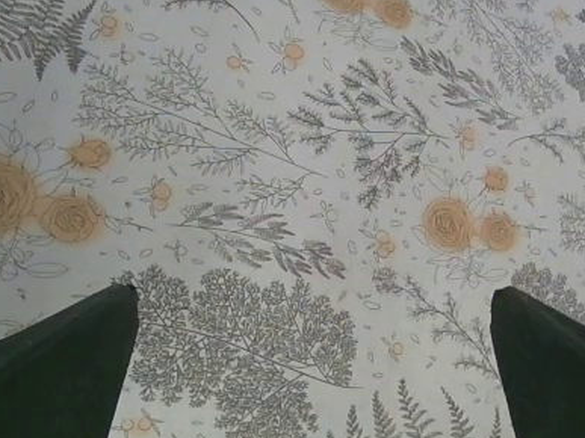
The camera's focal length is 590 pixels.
[INFO] pixel (414,18) distance to camera: 16.8 inches
[INFO] pixel (62,252) distance to camera: 12.9 inches
[INFO] pixel (476,428) distance to camera: 14.7 inches
